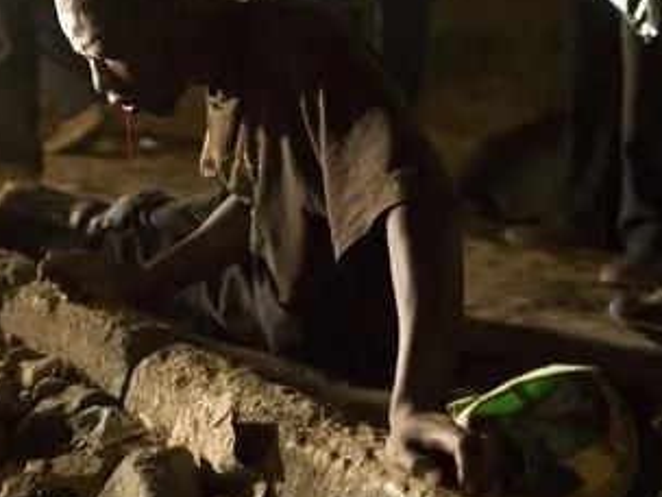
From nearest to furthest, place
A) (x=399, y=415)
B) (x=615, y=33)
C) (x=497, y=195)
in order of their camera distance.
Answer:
1. (x=399, y=415)
2. (x=615, y=33)
3. (x=497, y=195)

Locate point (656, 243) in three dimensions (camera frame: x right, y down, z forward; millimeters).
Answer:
(809, -13, 3929)

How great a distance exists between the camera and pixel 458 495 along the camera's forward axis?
1.93m

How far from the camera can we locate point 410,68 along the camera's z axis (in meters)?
4.75

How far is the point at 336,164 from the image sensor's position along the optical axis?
225 centimetres

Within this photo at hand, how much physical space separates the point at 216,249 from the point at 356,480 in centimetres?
88

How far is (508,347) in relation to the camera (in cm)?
329

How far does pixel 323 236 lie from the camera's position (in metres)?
2.61

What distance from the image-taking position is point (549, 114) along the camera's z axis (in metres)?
5.79

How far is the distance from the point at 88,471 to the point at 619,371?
1287mm

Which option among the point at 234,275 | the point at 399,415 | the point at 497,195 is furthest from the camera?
the point at 497,195

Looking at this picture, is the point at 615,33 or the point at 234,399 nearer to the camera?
the point at 234,399

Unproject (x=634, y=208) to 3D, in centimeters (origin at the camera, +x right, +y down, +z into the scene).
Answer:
(76, -10, 396)

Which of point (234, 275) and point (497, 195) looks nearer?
point (234, 275)

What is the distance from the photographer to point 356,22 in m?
2.43

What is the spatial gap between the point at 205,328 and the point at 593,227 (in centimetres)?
163

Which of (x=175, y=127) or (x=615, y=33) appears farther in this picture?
(x=175, y=127)

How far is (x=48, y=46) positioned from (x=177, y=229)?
242 centimetres

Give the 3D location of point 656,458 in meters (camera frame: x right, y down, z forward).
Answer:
(0.44, 0.28, 2.13)

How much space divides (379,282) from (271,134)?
348mm

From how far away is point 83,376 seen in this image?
2751 millimetres

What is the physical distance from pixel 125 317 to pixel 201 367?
32 centimetres

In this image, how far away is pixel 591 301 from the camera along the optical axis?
3769 millimetres
